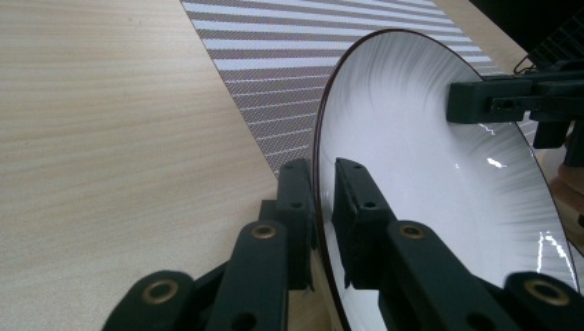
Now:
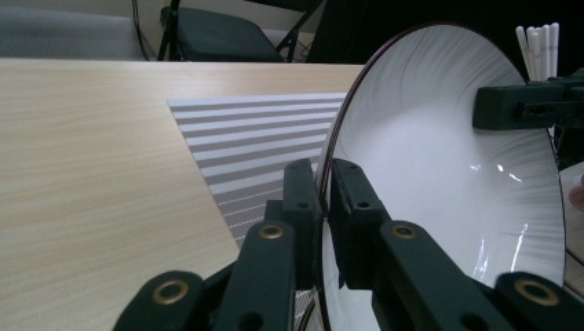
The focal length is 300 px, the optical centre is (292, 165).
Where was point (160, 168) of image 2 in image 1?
[148, 30]
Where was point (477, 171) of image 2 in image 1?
moved
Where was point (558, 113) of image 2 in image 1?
moved
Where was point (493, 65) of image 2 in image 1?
moved
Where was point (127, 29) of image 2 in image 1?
out of view
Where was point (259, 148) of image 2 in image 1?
[276, 29]
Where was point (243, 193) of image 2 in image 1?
[256, 75]
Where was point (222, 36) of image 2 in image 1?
out of view
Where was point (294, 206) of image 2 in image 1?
on the gripper
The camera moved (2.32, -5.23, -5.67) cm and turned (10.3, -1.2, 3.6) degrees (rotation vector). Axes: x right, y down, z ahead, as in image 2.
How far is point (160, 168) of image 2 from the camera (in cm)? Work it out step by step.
Match in image 1: (148, 30)
Lens distortion: small
Corrected for the turn = (148, 30) rotated by (-10.3, 1.2, -3.6) degrees = (158, 100)
Disparity in y = 100 - 168 = -68 px
Pixels from centre = 100 - 165 = -65 px
Depth = (focal length * move down - pixels from centre * move ahead) / disparity = (300 * (-5.23) - (-65) * (-5.67)) / (-68) = (-1569 - 368.55) / (-68) = -1937.55 / (-68) = 28.5 cm
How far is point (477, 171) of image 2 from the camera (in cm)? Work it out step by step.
Match in image 1: it moved, so can't triangulate
Depth ~ 18.5 cm
